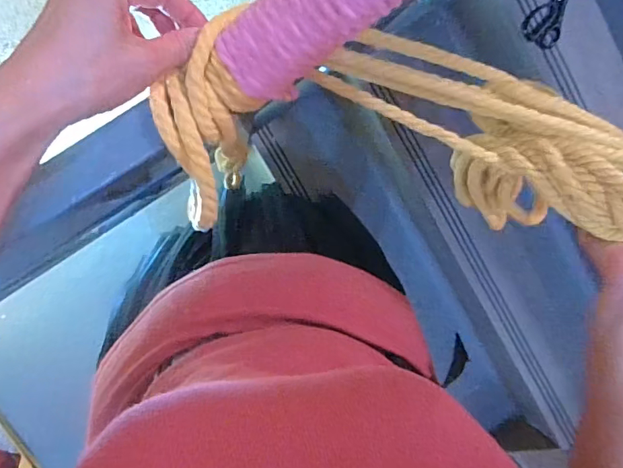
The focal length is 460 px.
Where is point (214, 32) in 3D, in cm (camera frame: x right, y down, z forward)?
(-6.4, -13.3, 30.2)

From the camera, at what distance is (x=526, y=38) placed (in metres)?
0.813

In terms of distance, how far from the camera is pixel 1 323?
123.4 centimetres

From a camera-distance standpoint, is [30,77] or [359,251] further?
[359,251]

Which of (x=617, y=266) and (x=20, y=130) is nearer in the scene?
(x=20, y=130)

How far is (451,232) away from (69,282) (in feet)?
3.341

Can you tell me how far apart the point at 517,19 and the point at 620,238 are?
0.583 meters

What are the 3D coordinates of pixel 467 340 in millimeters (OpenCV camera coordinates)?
(428, 290, 1284)

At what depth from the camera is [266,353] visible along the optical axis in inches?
13.10

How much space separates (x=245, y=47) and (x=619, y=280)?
33.5cm

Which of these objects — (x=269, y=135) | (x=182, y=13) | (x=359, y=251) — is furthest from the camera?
(x=269, y=135)

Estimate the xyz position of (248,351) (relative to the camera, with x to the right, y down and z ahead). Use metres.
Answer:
(-0.045, 0.083, 0.333)

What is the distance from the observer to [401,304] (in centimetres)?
50.6

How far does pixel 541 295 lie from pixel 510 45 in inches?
21.79

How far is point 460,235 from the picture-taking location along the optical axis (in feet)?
3.633

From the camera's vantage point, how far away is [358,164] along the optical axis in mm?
1168

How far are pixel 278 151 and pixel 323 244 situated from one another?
0.947 feet

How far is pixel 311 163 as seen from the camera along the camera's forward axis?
1184 mm

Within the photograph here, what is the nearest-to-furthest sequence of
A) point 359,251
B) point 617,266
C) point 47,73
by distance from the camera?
point 47,73 < point 617,266 < point 359,251

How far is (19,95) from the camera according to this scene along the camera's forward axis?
0.792 feet

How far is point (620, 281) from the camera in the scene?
0.370 m

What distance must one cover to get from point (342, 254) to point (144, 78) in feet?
2.437

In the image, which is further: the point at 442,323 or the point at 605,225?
the point at 442,323
